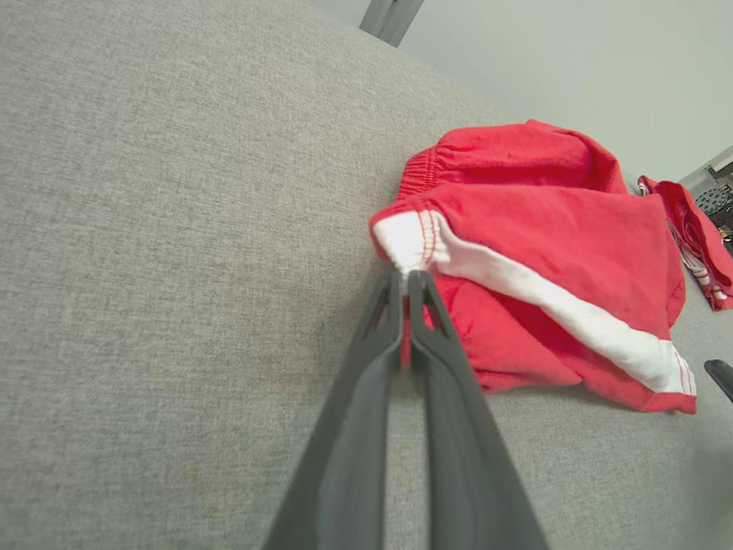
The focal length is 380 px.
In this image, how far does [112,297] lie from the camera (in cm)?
13.4

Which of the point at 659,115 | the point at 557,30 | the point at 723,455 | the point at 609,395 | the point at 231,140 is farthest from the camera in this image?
the point at 659,115

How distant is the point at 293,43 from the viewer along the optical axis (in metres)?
0.262

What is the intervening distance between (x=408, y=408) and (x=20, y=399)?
0.440 feet

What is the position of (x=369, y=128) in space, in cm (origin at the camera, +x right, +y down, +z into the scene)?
(0.3, -9.9, 24.9)

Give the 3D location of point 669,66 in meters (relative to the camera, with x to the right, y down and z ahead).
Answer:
(0.633, -0.436, 0.703)

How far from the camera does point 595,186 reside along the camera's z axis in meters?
0.230

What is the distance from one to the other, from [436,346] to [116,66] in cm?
20.7

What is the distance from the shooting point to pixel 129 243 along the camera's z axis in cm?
14.4

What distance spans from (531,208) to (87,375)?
0.178m

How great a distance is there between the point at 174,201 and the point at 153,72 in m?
0.082

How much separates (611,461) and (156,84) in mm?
330

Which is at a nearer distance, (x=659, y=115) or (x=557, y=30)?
(x=557, y=30)

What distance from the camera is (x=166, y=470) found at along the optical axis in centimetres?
12.2

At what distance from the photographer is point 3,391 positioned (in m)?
0.111

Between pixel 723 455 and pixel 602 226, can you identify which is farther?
pixel 723 455

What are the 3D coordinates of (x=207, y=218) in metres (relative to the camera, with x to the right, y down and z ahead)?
(-0.068, -0.025, 0.163)

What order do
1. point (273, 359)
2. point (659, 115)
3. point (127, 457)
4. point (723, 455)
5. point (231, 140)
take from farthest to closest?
point (659, 115) → point (723, 455) → point (231, 140) → point (273, 359) → point (127, 457)

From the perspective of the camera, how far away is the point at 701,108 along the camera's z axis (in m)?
0.800

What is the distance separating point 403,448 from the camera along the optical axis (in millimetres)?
159

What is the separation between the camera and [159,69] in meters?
0.192

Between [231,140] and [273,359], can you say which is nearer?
[273,359]

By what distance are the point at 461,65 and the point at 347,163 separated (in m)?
0.604
